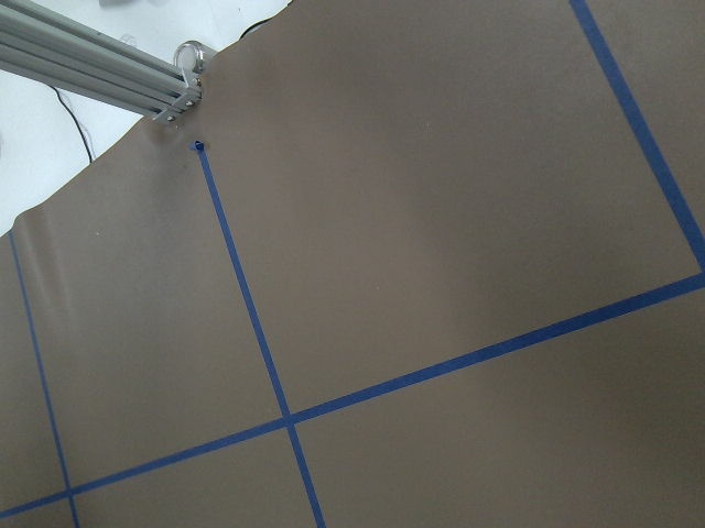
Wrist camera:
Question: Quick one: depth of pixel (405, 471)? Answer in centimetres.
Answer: 46.1 centimetres

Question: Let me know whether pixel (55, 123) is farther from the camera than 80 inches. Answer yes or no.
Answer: No

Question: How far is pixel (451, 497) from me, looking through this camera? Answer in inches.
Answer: 17.3 inches

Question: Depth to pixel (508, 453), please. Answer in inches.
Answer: 16.4 inches

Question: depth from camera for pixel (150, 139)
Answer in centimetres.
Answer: 62.8 centimetres

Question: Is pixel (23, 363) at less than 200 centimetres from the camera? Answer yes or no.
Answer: Yes

